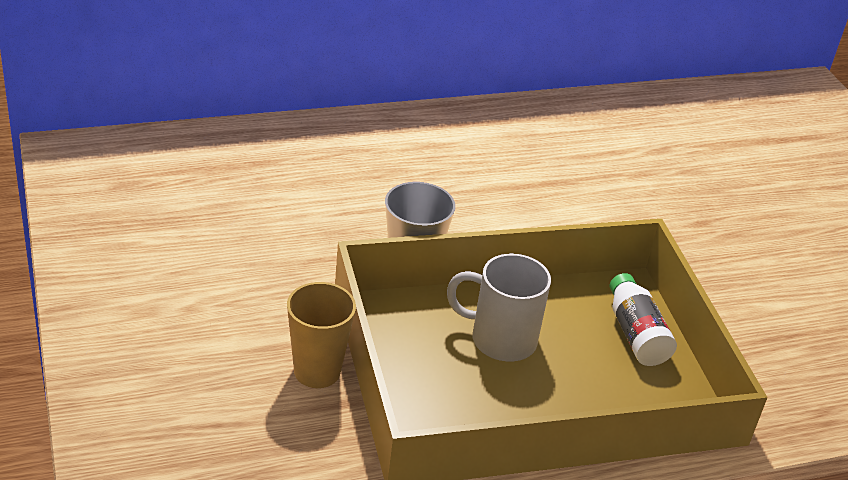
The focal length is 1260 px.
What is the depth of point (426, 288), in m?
1.503
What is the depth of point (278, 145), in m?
1.703
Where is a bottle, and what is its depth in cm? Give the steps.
Location: (641, 321)
Edge pixels: (622, 327), (658, 309)
Apparent span = √((658 - 622)² + (327 - 309)²) = 40 px
Real span ≈ 4.5 cm
Distance = focal length × real span / apparent span = 1260 × 4.5 / 40 = 141.8 cm
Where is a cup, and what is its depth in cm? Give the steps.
Location: (318, 343)
Edge pixels: (321, 282), (321, 387)
Apparent span = 387 - 282 = 105 px
Real span ≈ 11.3 cm
Distance = focal length × real span / apparent span = 1260 × 11.3 / 105 = 135.6 cm
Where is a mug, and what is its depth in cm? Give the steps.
Location: (504, 314)
Edge pixels: (484, 353), (505, 254)
Apparent span = √((505 - 484)² + (353 - 254)²) = 101 px
Real span ≈ 11.5 cm
Distance = focal length × real span / apparent span = 1260 × 11.5 / 101 = 143.5 cm
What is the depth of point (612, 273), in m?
1.559
